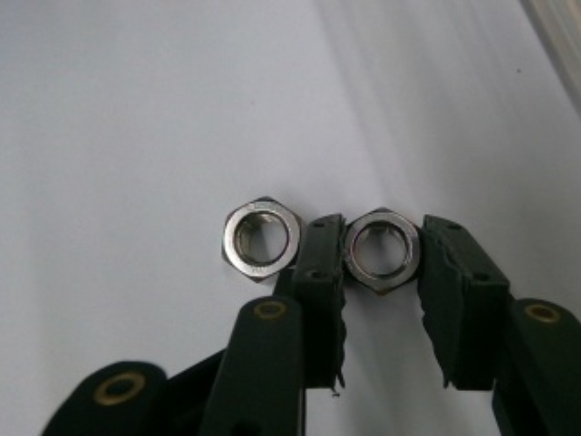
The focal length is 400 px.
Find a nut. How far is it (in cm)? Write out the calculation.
Location: (264, 211)
Edges: (238, 268), (284, 207)
Span in pixels = √((284 − 238)² + (268 − 207)²) = 76 px
Real span ≈ 2.0 cm
Depth = focal length × real span ÷ span in pixels = 400 × 2.0 ÷ 76 = 10.5 cm
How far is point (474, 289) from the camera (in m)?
0.068
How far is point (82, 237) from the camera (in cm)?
12.2
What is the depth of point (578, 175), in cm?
11.7
